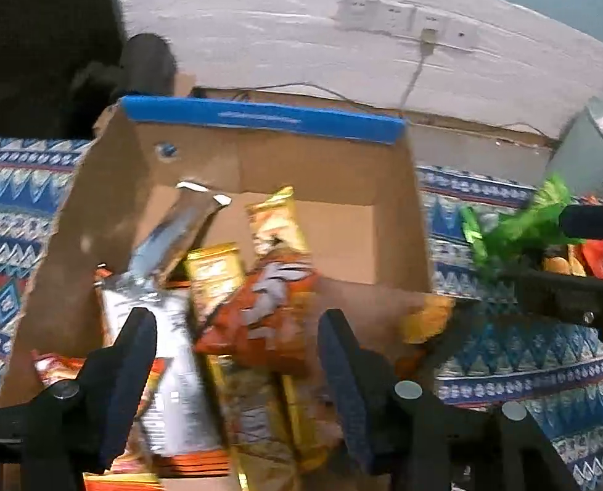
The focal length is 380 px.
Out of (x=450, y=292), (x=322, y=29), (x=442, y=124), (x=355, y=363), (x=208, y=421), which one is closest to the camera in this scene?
(x=355, y=363)

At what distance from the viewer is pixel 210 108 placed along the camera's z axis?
0.263m

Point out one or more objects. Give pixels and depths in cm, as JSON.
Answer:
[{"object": "cardboard box", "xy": [360, 172], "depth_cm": 31.5}, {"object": "orange packet", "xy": [262, 302], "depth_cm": 19.2}]

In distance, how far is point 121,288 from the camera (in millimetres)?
243

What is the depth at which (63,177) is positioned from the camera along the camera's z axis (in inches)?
12.98

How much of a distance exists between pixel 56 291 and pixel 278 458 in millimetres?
180

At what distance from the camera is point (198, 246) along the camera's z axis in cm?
32.3

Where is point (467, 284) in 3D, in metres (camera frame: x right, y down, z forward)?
(0.156, 0.038, 0.331)

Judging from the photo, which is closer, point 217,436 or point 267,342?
point 267,342

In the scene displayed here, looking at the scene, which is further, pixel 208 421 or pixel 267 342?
pixel 208 421

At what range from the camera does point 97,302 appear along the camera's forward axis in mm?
254

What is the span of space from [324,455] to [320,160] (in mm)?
225

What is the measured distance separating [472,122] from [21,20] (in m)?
1.089

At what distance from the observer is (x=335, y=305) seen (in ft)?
0.566

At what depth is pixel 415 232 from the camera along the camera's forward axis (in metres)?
0.239

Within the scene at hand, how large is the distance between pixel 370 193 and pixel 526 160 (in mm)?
923

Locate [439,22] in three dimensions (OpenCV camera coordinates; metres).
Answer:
(0.339, -0.489, 0.715)

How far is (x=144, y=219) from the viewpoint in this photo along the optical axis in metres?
0.329
